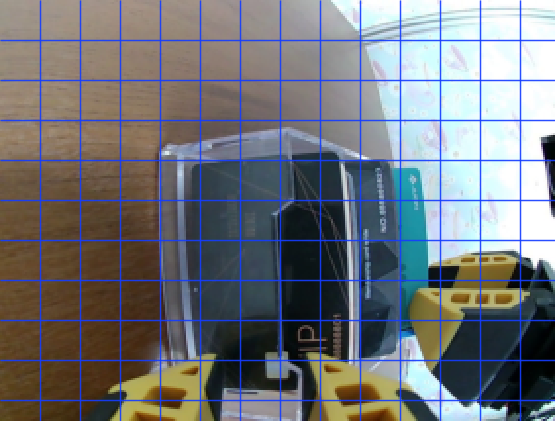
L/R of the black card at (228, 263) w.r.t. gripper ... left
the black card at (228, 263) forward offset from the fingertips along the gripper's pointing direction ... 1.7 centimeters
